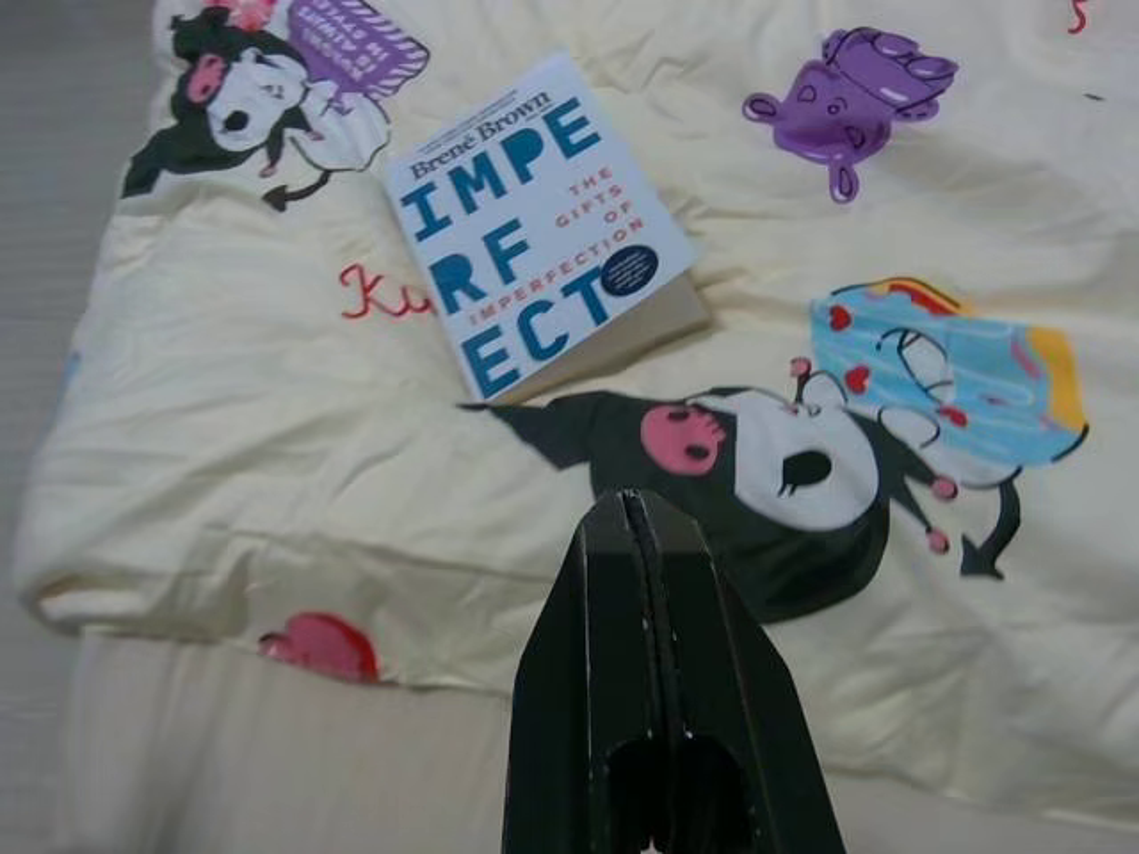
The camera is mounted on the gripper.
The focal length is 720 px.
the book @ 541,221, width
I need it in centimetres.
Looks like 14 centimetres.
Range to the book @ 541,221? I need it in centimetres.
About 42 centimetres from the camera.
